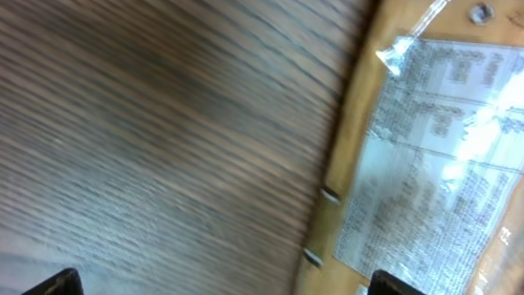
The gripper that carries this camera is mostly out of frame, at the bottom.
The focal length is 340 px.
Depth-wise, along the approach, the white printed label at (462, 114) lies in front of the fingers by 2.4 cm.
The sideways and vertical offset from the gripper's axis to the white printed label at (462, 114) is 6.9 cm right and 4.4 cm up.
